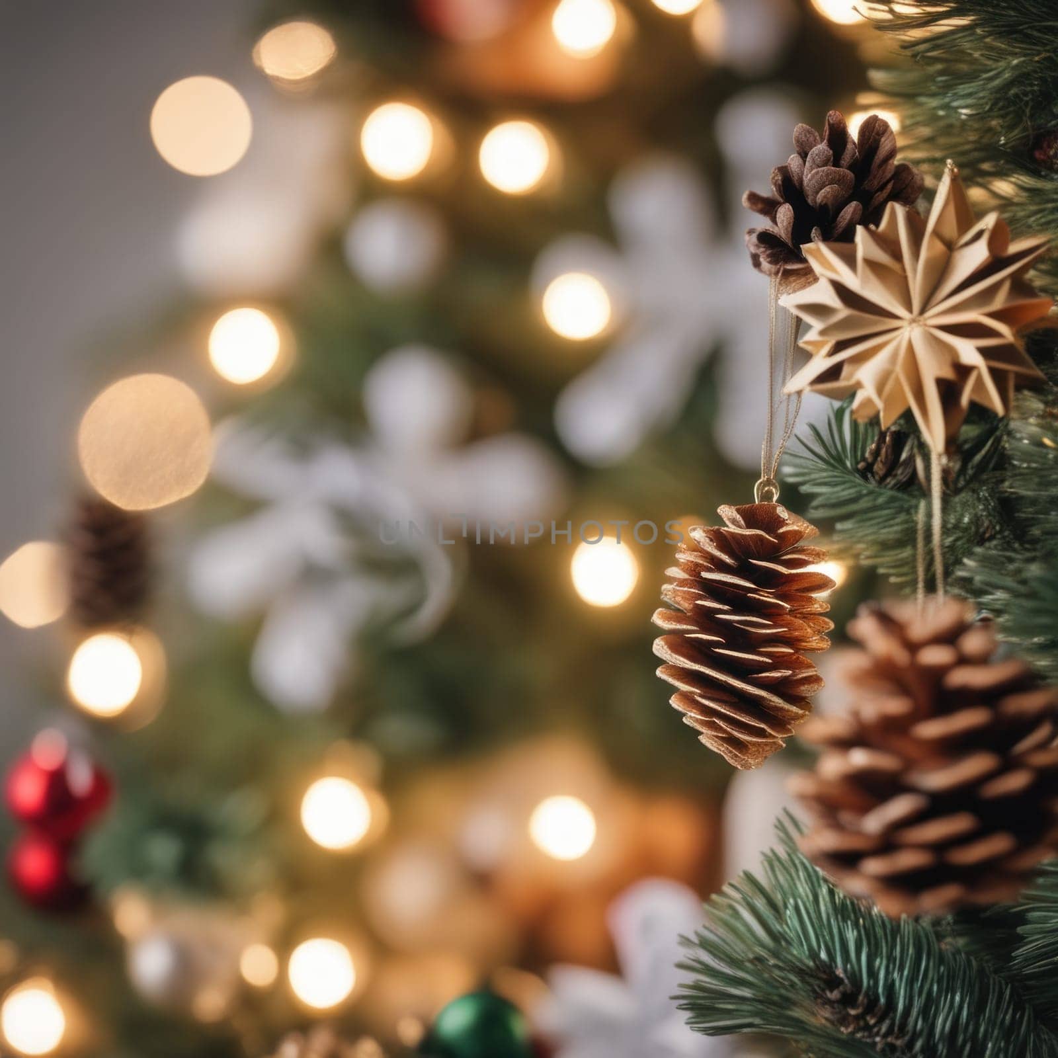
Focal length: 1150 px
<question>Would you say the white decoration at (675,297) sits under 26 cm away from the camera?
(A) No
(B) Yes</question>
<answer>A</answer>
<question>is the camera less than 16 cm away from the point at (869,266)
(A) No
(B) Yes</question>
<answer>A</answer>
<question>Between the white decoration at (675,297) and the red ball ornament at (43,872), how far is it?
(A) 89 cm
(B) 354 cm
(C) 45 cm
(D) 178 cm</question>
<answer>C</answer>
<question>I'd like the distance from the camera to the red ball ornament at (43,872).
(A) 62 cm
(B) 42 cm</question>
<answer>A</answer>
<question>In three-dimensional space, how far apart are the beige woven star at (920,315) and the large brown pine cone at (745,631)?
(A) 10 cm
(B) 38 cm
(C) 20 cm
(D) 73 cm</question>
<answer>A</answer>
<question>Not the pixel distance, the real one: how far is the point at (518,252) from the point at (709,179)?
(A) 5 cm
(B) 11 cm</question>
<answer>B</answer>
